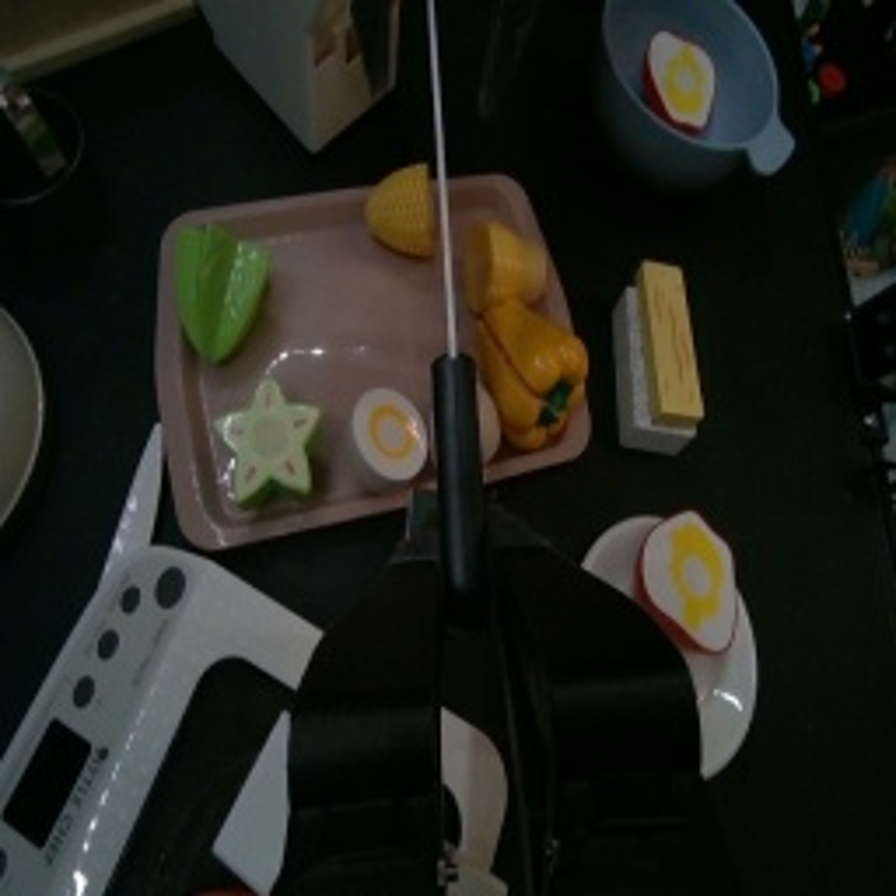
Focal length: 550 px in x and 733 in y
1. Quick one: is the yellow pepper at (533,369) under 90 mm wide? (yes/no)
yes
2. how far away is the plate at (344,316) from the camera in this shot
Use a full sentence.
Measured from the camera, the plate at (344,316) is 280 mm away.
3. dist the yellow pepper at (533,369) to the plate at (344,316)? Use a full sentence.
The 3D distance between the yellow pepper at (533,369) and the plate at (344,316) comes to 100 mm.
